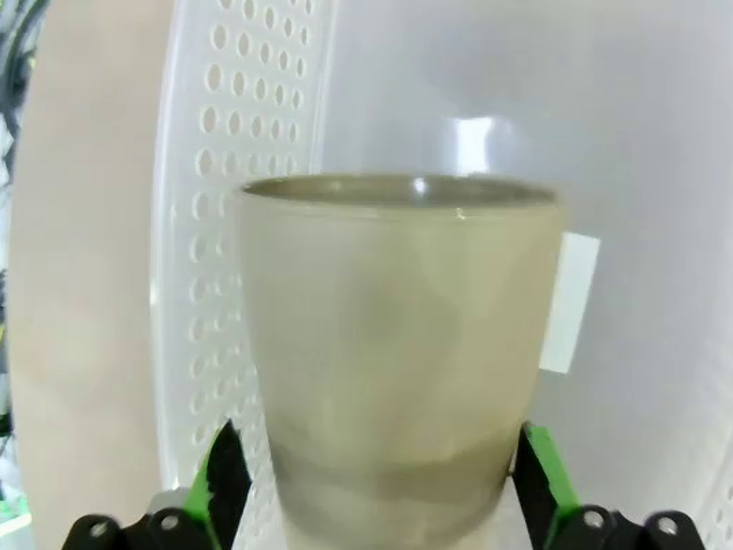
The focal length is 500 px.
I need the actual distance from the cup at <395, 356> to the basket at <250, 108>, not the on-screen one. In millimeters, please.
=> 100 millimeters
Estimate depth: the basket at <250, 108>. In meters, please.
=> 0.151 meters
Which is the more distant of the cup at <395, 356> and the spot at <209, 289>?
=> the spot at <209, 289>
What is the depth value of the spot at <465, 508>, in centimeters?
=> 11.7 centimeters
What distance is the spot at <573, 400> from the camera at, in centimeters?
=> 18.1 centimeters
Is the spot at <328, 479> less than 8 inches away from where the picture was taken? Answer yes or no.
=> yes
